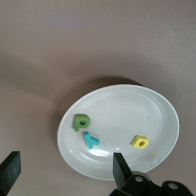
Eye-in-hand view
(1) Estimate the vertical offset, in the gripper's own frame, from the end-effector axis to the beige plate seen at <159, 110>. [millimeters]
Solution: 30 up
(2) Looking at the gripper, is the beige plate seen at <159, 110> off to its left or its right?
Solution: right
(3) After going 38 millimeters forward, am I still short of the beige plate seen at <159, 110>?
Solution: yep
